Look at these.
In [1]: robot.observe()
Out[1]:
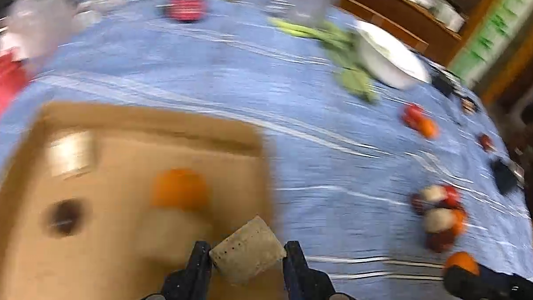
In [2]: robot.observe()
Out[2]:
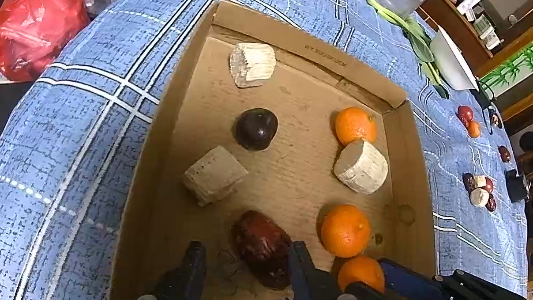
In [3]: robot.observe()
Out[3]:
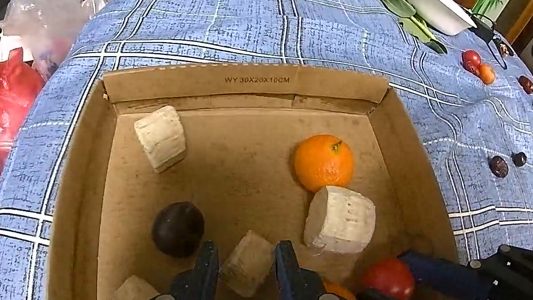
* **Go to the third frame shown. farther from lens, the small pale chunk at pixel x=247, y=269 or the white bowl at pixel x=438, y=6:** the white bowl
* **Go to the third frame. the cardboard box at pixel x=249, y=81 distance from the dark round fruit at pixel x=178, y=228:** 0.10m
